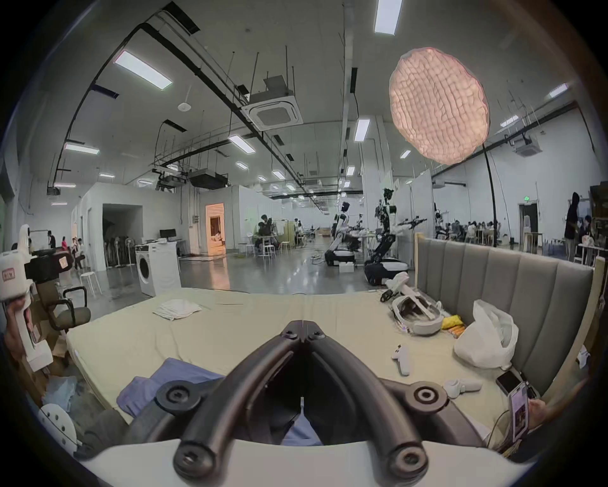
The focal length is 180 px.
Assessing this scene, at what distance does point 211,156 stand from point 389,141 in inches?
307.67

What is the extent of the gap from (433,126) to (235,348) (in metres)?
1.711

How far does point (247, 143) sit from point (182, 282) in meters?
3.870

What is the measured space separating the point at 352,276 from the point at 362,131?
11.943 feet

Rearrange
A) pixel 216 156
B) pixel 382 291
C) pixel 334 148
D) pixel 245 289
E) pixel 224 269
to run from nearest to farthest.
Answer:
pixel 382 291, pixel 245 289, pixel 224 269, pixel 216 156, pixel 334 148

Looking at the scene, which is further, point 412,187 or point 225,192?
point 225,192

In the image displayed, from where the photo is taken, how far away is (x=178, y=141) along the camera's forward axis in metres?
5.653

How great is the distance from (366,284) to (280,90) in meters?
3.809

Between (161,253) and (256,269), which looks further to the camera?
(256,269)

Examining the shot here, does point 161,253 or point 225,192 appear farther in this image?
point 225,192

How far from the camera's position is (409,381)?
1.199ft

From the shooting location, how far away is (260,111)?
279.0 centimetres

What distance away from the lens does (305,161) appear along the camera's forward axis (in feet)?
26.915

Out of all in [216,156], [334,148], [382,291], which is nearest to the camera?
[382,291]

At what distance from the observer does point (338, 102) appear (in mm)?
4670

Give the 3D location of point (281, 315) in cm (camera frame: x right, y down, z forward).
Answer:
(-11.8, 37.9, 89.3)

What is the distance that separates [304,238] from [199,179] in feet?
16.713

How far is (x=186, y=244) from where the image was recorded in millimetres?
6793

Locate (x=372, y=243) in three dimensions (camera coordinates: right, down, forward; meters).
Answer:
(1.729, -0.020, 4.343)

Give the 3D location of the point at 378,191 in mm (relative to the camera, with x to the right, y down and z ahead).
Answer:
(2588, -1809, 5788)

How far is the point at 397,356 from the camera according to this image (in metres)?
0.470

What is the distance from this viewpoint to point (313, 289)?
2.795 meters

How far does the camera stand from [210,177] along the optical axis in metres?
6.312
